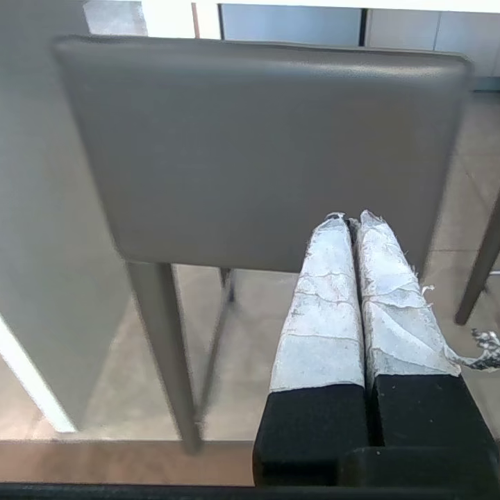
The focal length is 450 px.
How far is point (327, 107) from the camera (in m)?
0.384
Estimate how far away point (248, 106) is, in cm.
39.0
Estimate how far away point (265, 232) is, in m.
0.488
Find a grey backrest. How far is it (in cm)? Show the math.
Location: (248, 137)
Edges: (85, 146), (448, 166)
Apparent size = √((448 − 85)² + (166 − 146)²) = 364 px
Physical size ≈ 34.8 cm
Depth = focal length × physical size ÷ apparent size = 450 × 34.8 ÷ 364 = 43.0 cm
